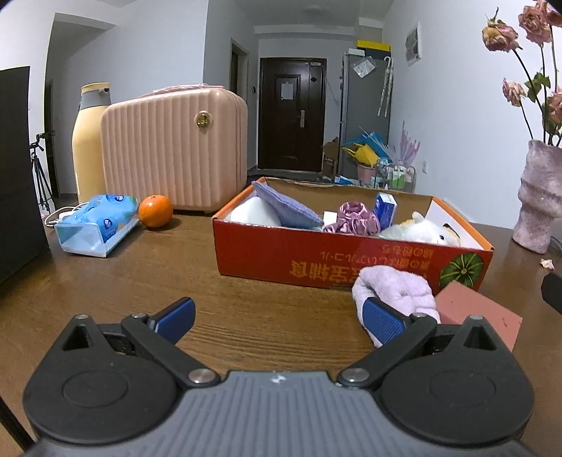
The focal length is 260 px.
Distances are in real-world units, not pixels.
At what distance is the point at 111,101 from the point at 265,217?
3347mm

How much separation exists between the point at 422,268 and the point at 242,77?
4.177 meters

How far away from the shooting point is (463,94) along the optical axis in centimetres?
98.9

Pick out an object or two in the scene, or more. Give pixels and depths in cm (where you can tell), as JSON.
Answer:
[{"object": "wooden desk", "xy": [245, 284], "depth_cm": 29.2}, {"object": "satin scrunchie", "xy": [355, 218]}, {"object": "red cardboard box", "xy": [334, 253], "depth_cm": 26.4}, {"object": "lilac fluffy cloth", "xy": [393, 288], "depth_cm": 19.9}, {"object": "white plush toy", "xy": [415, 230], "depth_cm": 26.4}, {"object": "pink suitcase", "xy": [176, 148], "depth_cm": 43.1}]

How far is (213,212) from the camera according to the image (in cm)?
50.1

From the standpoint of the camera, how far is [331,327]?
23.3 cm

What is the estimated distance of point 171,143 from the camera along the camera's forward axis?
0.428m

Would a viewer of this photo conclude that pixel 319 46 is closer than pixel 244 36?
No

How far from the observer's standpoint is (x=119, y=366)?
0.055 meters

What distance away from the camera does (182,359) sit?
0.066 metres

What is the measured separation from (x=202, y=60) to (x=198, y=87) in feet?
7.803

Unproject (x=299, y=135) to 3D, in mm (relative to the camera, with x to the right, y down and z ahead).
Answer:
(354, -1783, 4487)

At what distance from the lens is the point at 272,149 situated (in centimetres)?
467.0

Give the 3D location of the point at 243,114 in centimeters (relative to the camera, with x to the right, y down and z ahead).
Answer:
(-7.2, -23.8, 47.9)

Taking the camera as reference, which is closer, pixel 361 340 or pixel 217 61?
pixel 361 340

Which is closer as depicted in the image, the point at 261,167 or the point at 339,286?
the point at 339,286

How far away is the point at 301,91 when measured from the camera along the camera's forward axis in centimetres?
414.7

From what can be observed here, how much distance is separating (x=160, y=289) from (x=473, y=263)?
35.9 centimetres
